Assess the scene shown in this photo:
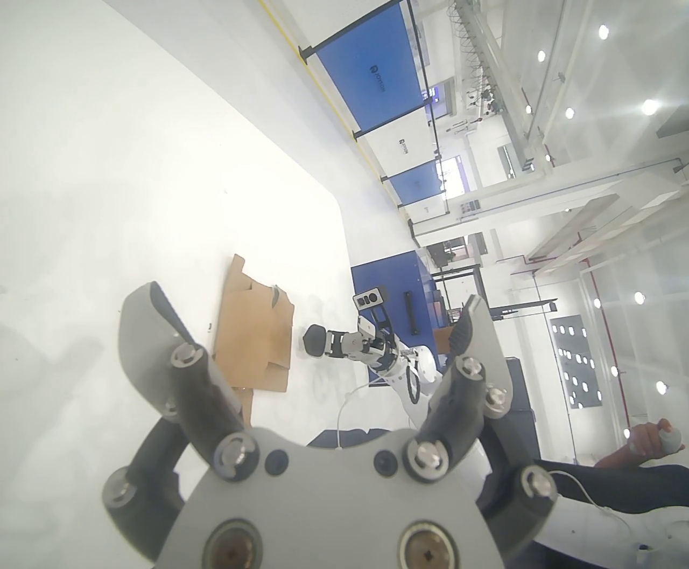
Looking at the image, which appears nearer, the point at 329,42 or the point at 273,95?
the point at 273,95

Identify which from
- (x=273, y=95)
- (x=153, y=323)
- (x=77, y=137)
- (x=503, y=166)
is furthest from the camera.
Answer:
(x=503, y=166)

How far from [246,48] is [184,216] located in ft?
7.445

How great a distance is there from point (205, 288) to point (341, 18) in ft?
10.924

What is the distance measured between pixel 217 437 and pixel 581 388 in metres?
6.613

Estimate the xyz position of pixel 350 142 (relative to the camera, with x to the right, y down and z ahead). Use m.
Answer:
(0.240, -2.133, 3.844)

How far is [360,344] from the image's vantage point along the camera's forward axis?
0.443m

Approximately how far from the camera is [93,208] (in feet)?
0.757

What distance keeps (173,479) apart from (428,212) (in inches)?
251.25

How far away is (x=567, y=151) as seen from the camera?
4819mm

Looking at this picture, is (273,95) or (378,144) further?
(378,144)

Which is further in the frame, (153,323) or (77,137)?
(77,137)

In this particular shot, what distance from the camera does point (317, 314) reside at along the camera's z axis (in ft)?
1.863

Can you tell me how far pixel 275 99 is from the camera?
2045 mm

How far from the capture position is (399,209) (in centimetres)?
587.0

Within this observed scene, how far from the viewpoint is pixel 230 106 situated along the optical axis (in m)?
0.445

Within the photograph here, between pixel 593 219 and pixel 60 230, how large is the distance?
7.965m

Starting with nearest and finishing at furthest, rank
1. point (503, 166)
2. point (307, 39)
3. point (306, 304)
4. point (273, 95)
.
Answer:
point (306, 304), point (273, 95), point (307, 39), point (503, 166)

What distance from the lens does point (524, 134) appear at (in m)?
4.957

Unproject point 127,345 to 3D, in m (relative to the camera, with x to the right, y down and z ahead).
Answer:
(-0.066, 0.019, 0.079)

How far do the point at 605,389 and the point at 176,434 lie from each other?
6.858m

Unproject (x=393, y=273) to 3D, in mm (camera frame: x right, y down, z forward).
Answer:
(197, -35, 868)

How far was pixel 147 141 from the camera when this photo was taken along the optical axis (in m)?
0.292
